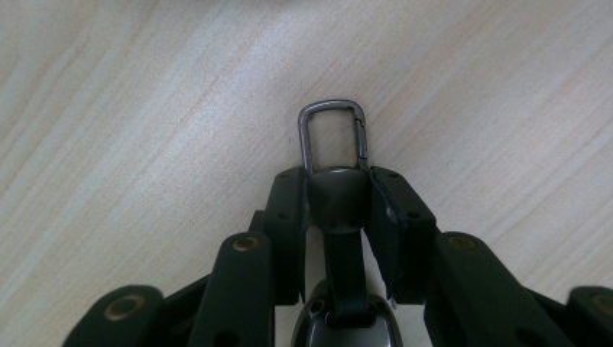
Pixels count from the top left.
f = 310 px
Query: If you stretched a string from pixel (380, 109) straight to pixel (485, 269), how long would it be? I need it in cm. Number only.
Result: 6.0
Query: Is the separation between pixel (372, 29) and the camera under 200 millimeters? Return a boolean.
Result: true
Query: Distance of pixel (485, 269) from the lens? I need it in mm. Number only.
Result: 62
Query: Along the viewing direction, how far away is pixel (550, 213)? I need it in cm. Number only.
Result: 11.5
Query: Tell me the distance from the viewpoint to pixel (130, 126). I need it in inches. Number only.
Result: 4.0
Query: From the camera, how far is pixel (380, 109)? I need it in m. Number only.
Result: 0.105
